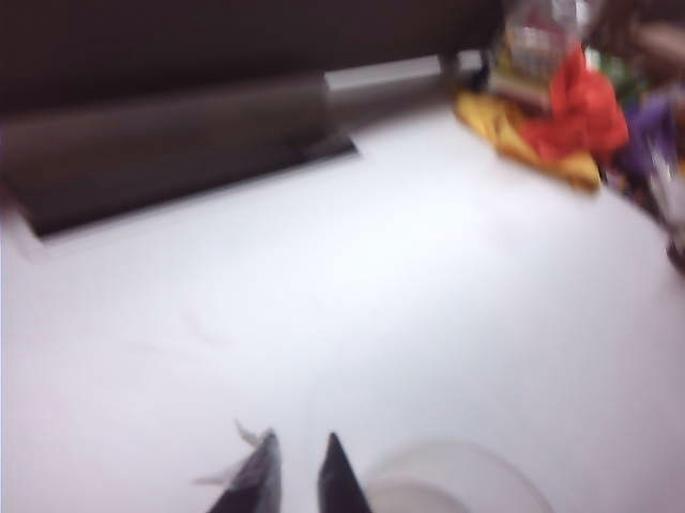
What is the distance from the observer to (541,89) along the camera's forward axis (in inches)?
28.87

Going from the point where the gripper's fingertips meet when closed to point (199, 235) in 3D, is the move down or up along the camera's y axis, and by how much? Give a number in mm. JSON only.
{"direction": "up", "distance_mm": 59}

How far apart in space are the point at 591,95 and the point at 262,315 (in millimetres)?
594

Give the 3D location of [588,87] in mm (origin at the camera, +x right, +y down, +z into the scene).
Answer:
(346, -250, 715)

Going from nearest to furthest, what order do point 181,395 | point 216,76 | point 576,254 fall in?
point 181,395, point 216,76, point 576,254

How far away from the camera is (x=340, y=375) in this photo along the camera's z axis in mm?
416

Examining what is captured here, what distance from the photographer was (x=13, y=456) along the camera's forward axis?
31.0 cm

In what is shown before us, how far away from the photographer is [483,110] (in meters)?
0.75

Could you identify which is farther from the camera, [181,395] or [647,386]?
[647,386]

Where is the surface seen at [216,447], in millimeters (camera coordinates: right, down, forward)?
(-97, 137, 351)

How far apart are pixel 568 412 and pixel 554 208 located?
310 millimetres

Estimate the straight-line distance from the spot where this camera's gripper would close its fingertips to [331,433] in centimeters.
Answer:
30.4

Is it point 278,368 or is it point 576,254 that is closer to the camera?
point 278,368

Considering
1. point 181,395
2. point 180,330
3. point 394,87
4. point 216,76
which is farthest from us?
point 394,87

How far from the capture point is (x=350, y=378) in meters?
0.42

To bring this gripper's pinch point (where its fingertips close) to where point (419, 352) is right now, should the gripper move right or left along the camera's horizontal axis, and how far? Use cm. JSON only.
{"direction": "right", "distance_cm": 7.2}

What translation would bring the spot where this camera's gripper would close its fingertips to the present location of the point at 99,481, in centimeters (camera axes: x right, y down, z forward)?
(-15.5, 10.8, 22.2)

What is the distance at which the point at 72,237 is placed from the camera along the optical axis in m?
0.42

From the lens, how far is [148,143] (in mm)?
514

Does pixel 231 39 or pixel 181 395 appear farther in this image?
pixel 231 39

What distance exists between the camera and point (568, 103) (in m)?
0.72

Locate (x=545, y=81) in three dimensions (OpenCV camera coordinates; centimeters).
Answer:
(28.9, -26.3, 72.9)

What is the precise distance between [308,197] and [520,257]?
0.26 metres

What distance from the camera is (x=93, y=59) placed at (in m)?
0.44

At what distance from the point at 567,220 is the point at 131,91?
1.825 ft

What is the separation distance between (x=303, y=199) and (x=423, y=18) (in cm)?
33.3

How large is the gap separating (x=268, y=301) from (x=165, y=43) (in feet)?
0.88
